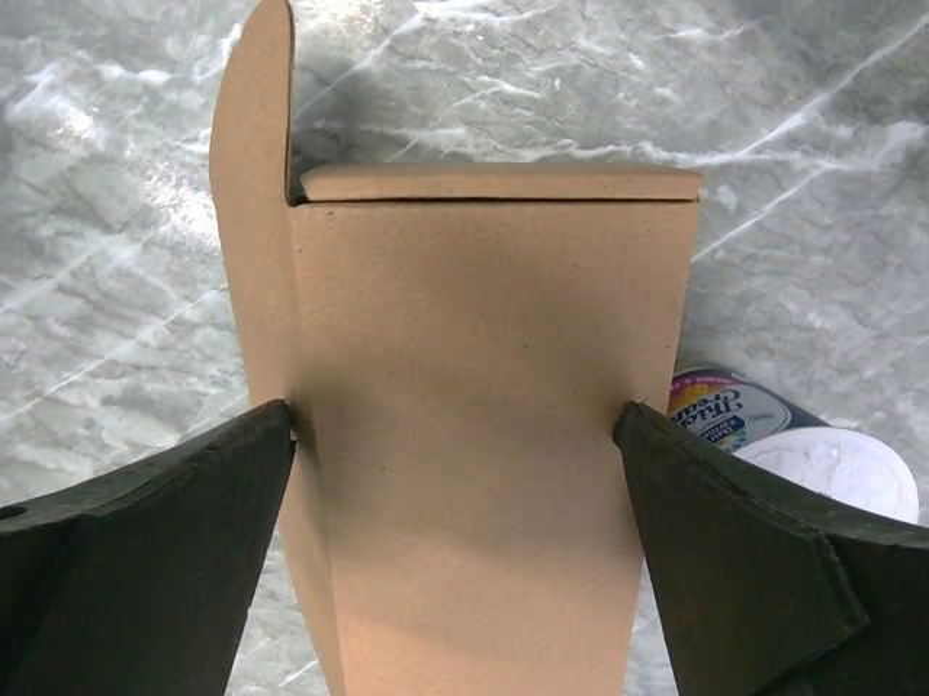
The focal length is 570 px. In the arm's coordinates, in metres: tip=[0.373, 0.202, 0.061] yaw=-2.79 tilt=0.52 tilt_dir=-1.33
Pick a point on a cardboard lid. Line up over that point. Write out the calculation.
Cardboard lid: at (337, 181)
Spot straight below the gripper: (454, 415)
Error right in the picture: about -0.024 m
Error up in the picture: about 0.060 m
Picture right, in the arm's axes = (cos(yaw), sin(yaw)) = (cos(-2.79), sin(-2.79)) = (-0.939, -0.344)
Picture up, in the arm's axes = (-sin(yaw), cos(yaw)) = (0.344, -0.939)
Move = error right * picture right + error up * picture up = -0.024 * (-0.939, -0.344) + 0.060 * (0.344, -0.939) = (0.043, -0.048) m
Goal = tip + move = (0.373, 0.202) + (0.043, -0.048) = (0.416, 0.154) m
Distance to move = sqrt(0.043^2 + (-0.048)^2) = 0.064 m
Lined up to begin with (within 0.02 m)? 0.064 >= 0.02, so no
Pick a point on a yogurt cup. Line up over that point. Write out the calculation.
Yogurt cup: at (736, 413)
Spot straight below the gripper: (454, 415)
Error right in the picture: about 0.078 m
Error up in the picture: about -0.004 m
Picture right, in the arm's axes = (cos(yaw), sin(yaw)) = (cos(-2.79), sin(-2.79)) = (-0.939, -0.344)
Picture up, in the arm's axes = (-sin(yaw), cos(yaw)) = (0.344, -0.939)
Move = error right * picture right + error up * picture up = 0.078 * (-0.939, -0.344) + (-0.004) * (0.344, -0.939) = (-0.075, -0.023) m
Goal = tip + move = (0.373, 0.202) + (-0.075, -0.023) = (0.298, 0.179) m
Distance to move = sqrt((-0.075)^2 + (-0.023)^2) = 0.078 m
Lined up to begin with (within 0.02 m)? 0.078 >= 0.02, so no
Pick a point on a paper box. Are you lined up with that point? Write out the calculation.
Paper box: at (456, 325)
Spot straight below the gripper: (454, 415)
Error right in the picture: about 0.001 m
Error up in the picture: about 0.028 m
Picture right, in the arm's axes = (cos(yaw), sin(yaw)) = (cos(-2.79), sin(-2.79)) = (-0.939, -0.344)
Picture up, in the arm's axes = (-sin(yaw), cos(yaw)) = (0.344, -0.939)
Move = error right * picture right + error up * picture up = 0.001 * (-0.939, -0.344) + 0.028 * (0.344, -0.939) = (0.009, -0.027) m
Goal = tip + move = (0.373, 0.202) + (0.009, -0.027) = (0.382, 0.175) m
Distance to move = sqrt(0.009^2 + (-0.027)^2) = 0.028 m
Lined up (within 0.02 m)? 0.028 >= 0.02, so no
